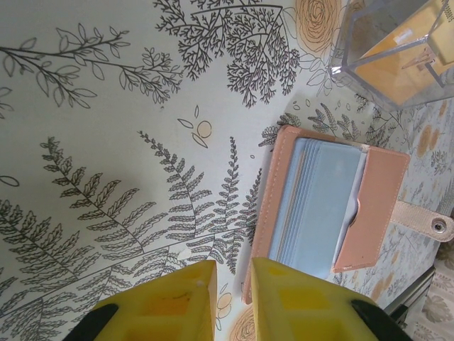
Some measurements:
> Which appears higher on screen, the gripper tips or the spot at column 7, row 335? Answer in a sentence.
The gripper tips are higher in the image.
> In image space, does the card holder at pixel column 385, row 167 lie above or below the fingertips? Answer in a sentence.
In the image, the card holder at pixel column 385, row 167 is above the fingertips.
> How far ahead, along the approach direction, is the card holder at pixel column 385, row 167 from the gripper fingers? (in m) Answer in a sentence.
The forward offset of the card holder at pixel column 385, row 167 from the gripper's fingertips along the approach axis is 0.129 meters.
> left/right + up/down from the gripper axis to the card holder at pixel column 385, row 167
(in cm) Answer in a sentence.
To center the card holder at pixel column 385, row 167 on the tool axis, the gripper moves 12.2 centimeters to the right and 2.1 centimeters down.
